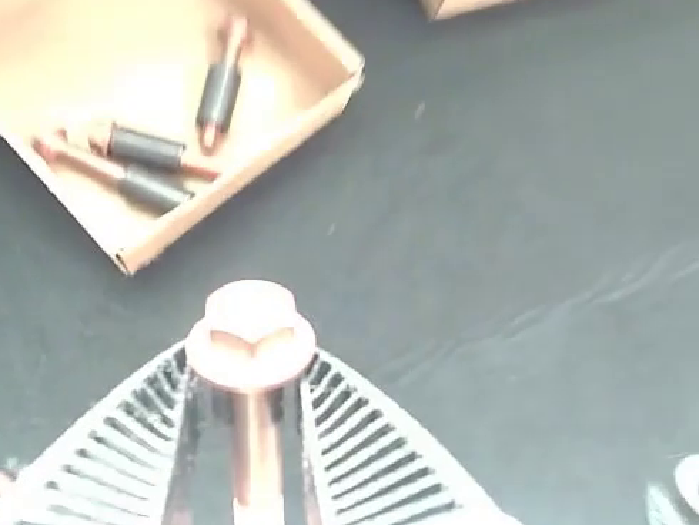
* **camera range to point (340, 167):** 0.345 metres
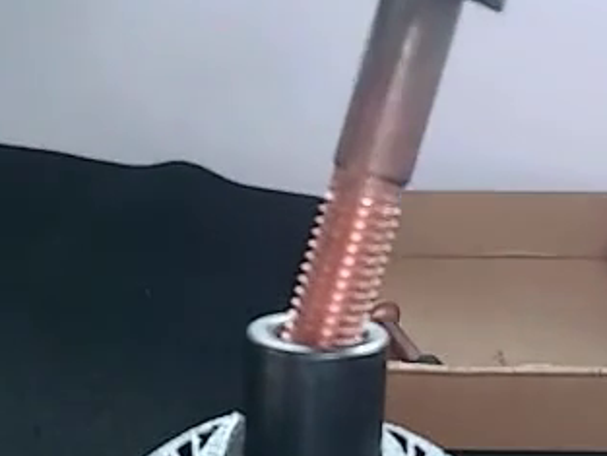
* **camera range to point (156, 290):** 0.453 metres
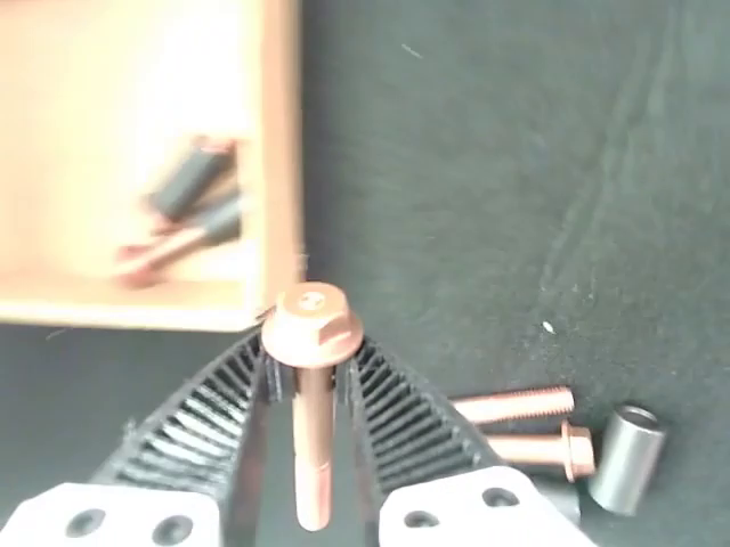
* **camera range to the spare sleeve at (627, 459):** 0.193 metres
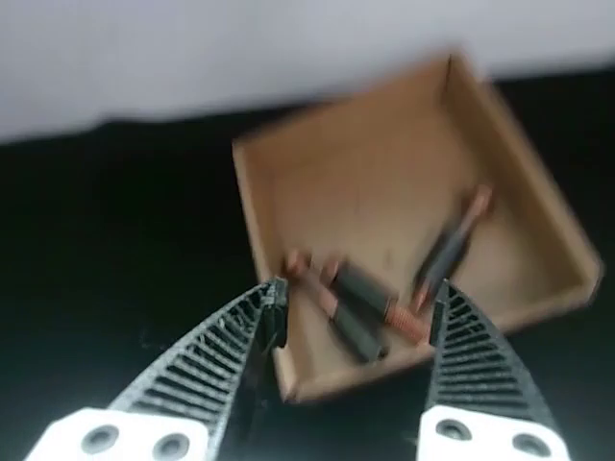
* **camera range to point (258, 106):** 0.333 metres
